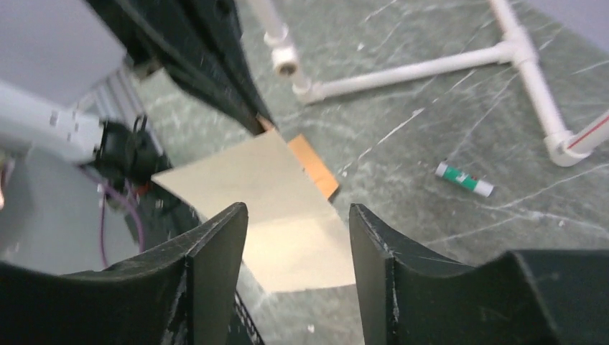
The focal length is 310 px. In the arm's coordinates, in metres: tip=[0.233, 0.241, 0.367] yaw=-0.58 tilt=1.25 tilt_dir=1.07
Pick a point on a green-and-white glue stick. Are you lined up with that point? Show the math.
Green-and-white glue stick: at (478, 186)
Spot straight below the gripper: (324, 233)
Offset right in the picture ≈ 0.177 m
Offset up in the picture ≈ 0.109 m
Picture right, in the arm's axes = (cos(yaw), sin(yaw)) = (cos(-0.58), sin(-0.58)) = (0.836, -0.548)
Picture up, in the arm's axes = (-sin(yaw), cos(yaw)) = (0.548, 0.836)
Move = offset right · picture right + offset up · picture up = 0.177 · (0.836, -0.548) + 0.109 · (0.548, 0.836) = (0.208, -0.006) m
New position = tip + move = (0.233, 0.241) + (0.208, -0.006) = (0.441, 0.235) m
Distance to move = √(0.208² + (-0.006)²) = 0.208 m
Lined up (within 0.02 m)? 0.208 ≥ 0.02, so no
